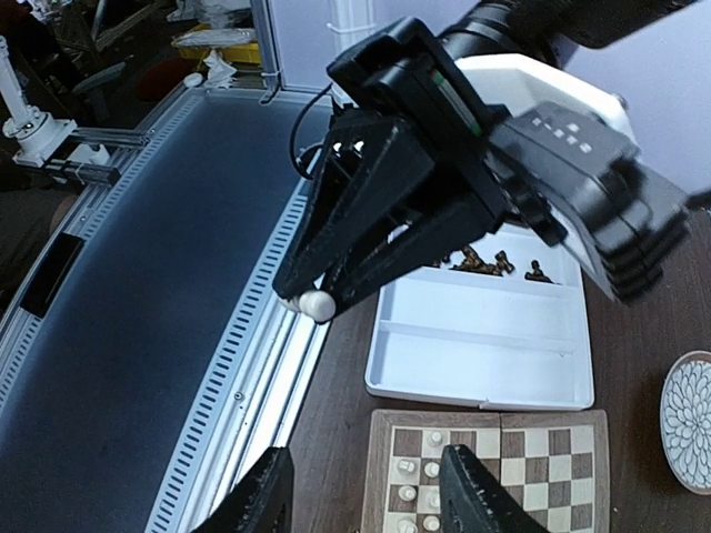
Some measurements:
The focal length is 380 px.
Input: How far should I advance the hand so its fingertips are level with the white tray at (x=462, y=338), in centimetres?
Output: Counting only the direction the gripper points, the white tray is ahead of the jaw tips by 31.2 cm.
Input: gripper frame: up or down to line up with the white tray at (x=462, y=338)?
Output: In the gripper's frame, the vertical direction toward the white tray at (x=462, y=338) is down.
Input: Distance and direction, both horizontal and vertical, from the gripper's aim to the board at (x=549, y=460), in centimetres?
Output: Aligning the claw with the board in the end effector's frame takes 20.6 cm right and 25.0 cm down.
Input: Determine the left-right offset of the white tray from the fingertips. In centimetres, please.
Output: The side offset from the fingertips to the white tray works out to 12.2 cm right.
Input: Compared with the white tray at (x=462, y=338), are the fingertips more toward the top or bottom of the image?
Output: The fingertips are closer to the bottom edge than the white tray at (x=462, y=338).
